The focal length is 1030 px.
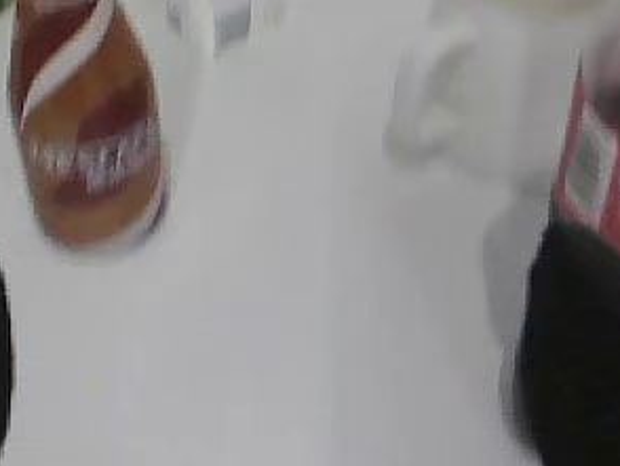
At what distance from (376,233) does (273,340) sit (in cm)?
6.7

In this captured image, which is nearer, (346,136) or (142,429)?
(142,429)

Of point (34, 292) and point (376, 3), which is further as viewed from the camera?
point (376, 3)

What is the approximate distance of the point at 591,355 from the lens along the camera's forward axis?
0.103m

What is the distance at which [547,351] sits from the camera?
0.116 meters

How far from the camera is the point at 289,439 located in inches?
13.05

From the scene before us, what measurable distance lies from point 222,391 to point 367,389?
0.155 feet

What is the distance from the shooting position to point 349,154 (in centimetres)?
43.7

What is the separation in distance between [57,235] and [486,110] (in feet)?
0.558

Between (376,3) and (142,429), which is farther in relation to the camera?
(376,3)

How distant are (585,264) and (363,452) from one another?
231 millimetres

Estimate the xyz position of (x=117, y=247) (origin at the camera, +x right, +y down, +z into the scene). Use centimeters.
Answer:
(-7.2, 0.5, 38.8)

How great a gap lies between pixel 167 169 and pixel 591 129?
19.0cm

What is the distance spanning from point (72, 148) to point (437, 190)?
153 millimetres

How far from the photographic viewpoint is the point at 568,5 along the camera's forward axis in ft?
1.318

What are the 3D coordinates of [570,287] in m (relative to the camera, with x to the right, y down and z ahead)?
(0.026, 0.005, 0.107)

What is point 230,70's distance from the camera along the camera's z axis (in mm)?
475

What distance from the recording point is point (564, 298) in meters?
0.109

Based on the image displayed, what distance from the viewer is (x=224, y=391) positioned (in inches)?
13.53

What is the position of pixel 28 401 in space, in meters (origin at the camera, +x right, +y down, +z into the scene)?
(-0.089, 0.053, 0.338)

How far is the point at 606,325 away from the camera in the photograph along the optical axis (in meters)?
0.099
